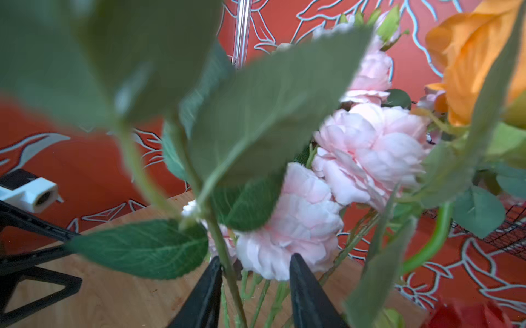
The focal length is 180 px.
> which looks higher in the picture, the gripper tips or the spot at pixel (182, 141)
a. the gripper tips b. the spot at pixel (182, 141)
b
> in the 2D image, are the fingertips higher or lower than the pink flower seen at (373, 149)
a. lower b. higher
a
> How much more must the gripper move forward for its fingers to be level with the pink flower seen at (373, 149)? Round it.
1 inch
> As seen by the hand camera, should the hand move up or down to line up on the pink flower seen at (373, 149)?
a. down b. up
b
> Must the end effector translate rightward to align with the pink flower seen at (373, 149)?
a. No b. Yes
b
